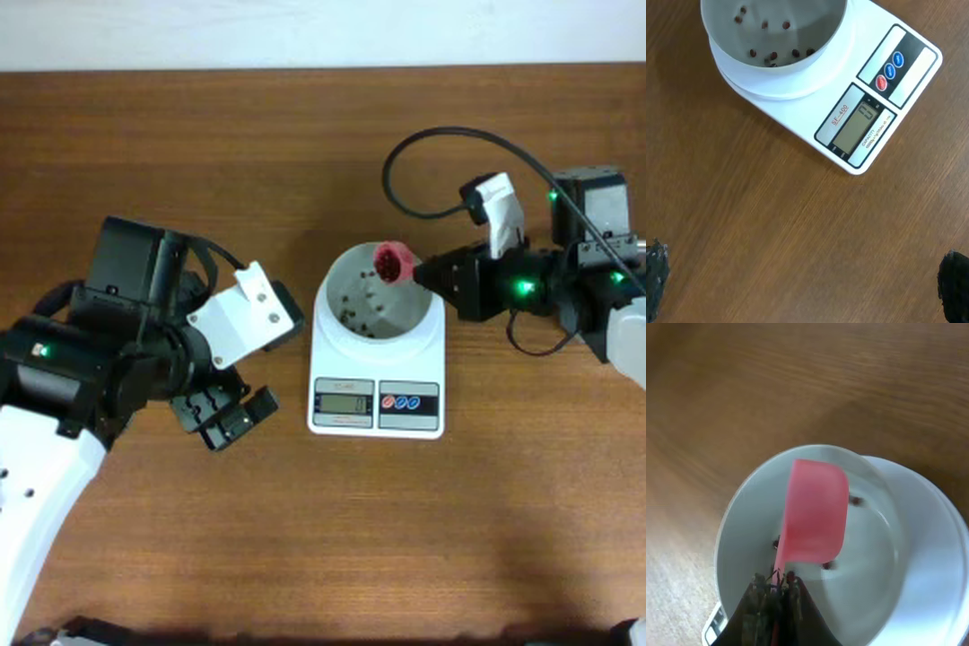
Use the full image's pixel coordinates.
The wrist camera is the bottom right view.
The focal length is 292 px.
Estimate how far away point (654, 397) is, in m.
0.549
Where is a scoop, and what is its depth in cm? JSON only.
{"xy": [812, 515], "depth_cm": 10.9}
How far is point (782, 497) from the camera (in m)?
0.210
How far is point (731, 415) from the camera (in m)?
0.384
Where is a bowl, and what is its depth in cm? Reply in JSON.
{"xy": [870, 565], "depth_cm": 17.5}
